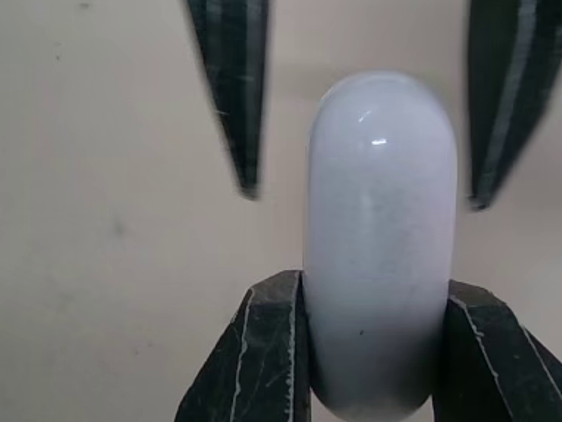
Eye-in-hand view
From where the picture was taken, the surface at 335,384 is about 8.1 cm away.
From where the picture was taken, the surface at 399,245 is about 7.4 cm away.
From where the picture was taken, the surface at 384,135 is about 7.5 cm away.
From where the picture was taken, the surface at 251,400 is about 6.4 cm away.
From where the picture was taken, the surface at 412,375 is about 7.9 cm away.
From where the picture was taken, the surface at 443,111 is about 8.3 cm away.
